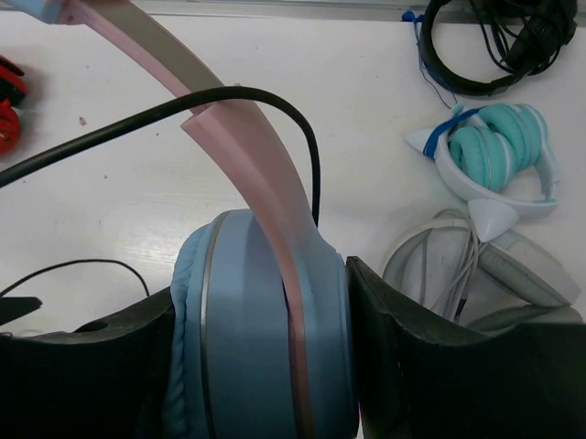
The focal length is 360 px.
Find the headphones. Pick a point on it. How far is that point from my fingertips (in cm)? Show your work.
Where the fingertips would meet: at (286, 263), depth ≈ 14.9 cm
Headphones: at (487, 144), depth ≈ 38.5 cm
Ahead = object depth - fingertip depth = 38.5 - 14.9 = 23.6 cm
Right of the fingertips ≈ 20.7 cm
Down from the fingertips ≈ -9.8 cm
Total distance = sqrt(ahead^2 + right^2 + down^2) = sqrt(23.6^2 + 20.7^2 + (-9.8)^2) = 32.9 cm
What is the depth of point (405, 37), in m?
0.495
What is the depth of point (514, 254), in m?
0.362
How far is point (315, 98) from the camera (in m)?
0.493
